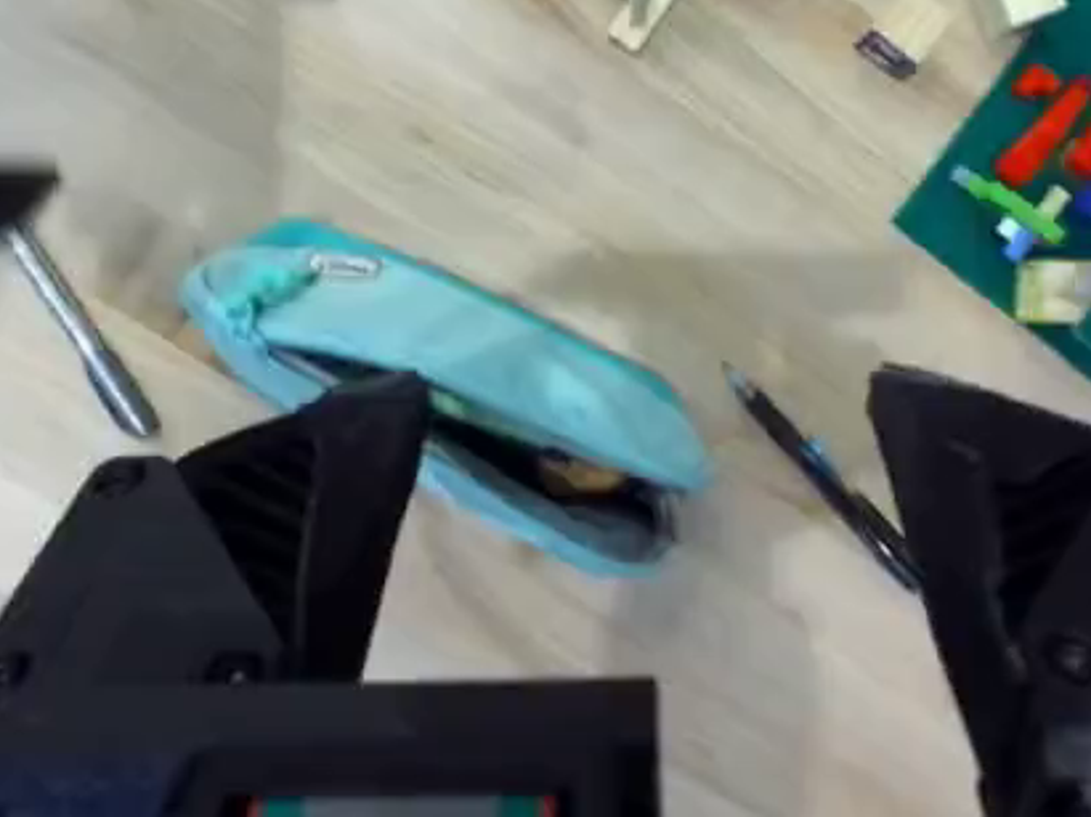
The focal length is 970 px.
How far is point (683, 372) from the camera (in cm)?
47.2
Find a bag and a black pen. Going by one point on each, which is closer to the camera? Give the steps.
Bag: at (566, 449), depth ≈ 39.8 cm
Black pen: at (874, 529), depth ≈ 47.2 cm
Depths: 39.8 < 47.2
Closer: bag
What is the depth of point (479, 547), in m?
0.463
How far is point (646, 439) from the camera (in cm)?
39.5
